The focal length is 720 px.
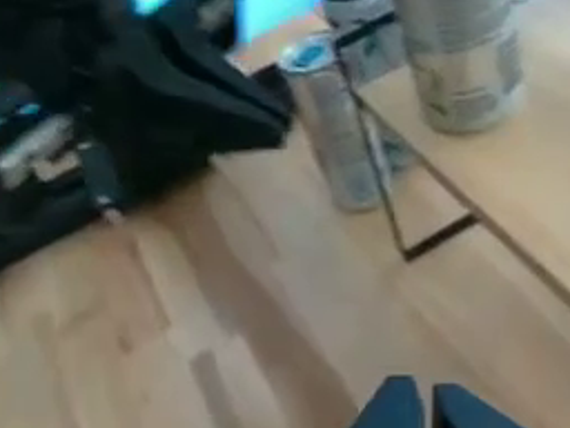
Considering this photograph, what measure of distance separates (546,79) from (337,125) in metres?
0.182

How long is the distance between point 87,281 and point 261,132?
1.213ft

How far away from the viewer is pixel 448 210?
0.553 m

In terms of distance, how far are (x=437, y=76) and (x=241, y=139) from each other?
0.343 feet

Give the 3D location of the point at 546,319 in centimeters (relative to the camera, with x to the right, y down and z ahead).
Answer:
(17.0, 6.8, 45.0)

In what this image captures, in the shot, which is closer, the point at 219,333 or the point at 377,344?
the point at 377,344

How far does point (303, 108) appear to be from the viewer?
0.535m

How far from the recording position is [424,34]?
345 mm

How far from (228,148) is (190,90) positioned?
0.030 meters

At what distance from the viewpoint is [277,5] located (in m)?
2.847

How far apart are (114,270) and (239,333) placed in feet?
0.515

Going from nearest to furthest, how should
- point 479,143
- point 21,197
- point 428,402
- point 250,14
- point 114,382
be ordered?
point 21,197 → point 479,143 → point 428,402 → point 114,382 → point 250,14

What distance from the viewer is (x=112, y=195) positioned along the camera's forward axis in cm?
68.2

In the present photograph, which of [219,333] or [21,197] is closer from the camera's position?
[21,197]

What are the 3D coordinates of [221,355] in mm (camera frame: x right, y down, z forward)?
(-45, 103, 525)

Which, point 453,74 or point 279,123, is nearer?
point 279,123

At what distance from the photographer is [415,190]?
58.3cm

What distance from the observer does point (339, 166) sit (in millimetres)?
562

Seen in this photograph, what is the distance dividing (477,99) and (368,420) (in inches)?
11.77

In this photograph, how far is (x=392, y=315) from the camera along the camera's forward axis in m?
0.498

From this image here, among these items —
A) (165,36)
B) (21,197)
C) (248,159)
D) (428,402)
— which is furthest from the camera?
(248,159)

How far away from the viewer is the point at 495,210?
32.9 centimetres

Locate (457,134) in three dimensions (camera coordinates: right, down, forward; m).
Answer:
(0.092, -0.042, 0.379)
